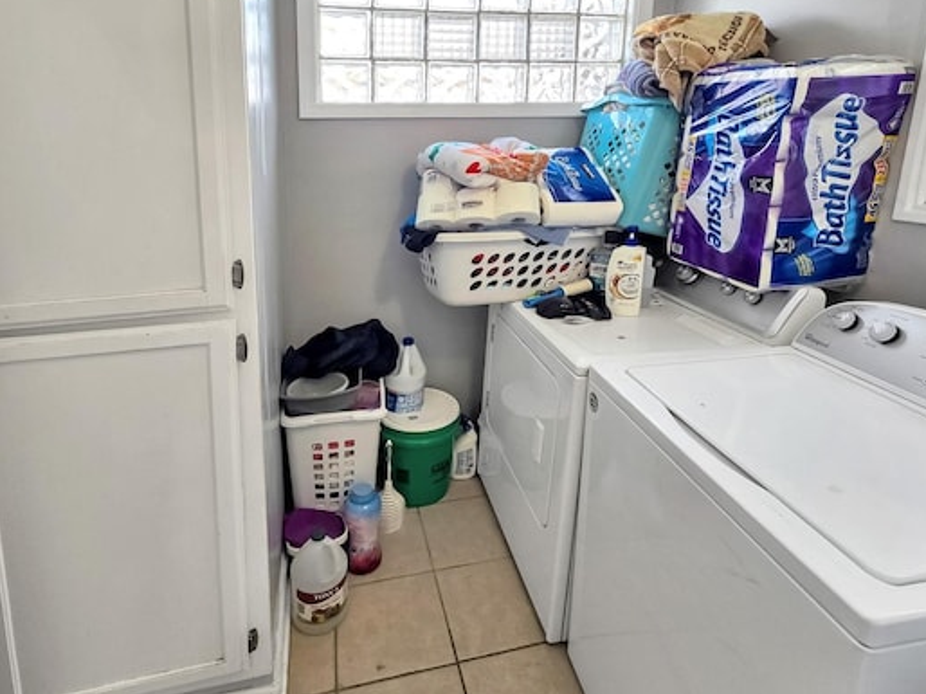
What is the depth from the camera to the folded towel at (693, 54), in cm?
185.1
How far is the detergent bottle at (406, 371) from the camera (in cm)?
237.9
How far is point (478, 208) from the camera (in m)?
1.991
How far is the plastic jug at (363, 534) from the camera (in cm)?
206.8
